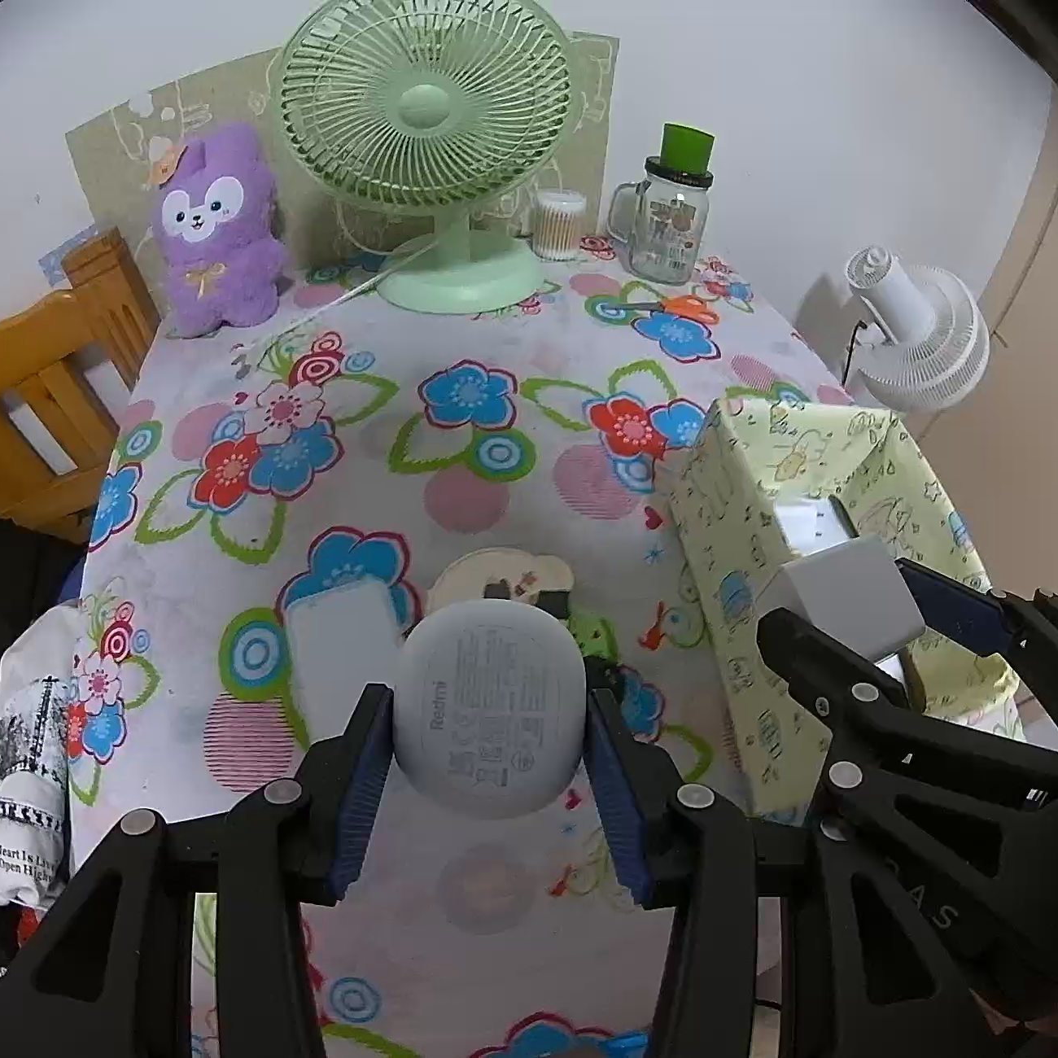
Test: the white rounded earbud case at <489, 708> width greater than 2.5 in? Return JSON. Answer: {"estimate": false}
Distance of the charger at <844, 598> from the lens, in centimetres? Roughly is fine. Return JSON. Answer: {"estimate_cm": 12}
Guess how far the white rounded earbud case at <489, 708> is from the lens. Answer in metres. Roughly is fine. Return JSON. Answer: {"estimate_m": 0.11}
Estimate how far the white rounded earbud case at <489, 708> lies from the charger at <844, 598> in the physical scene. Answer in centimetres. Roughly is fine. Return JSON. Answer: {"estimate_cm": 11}
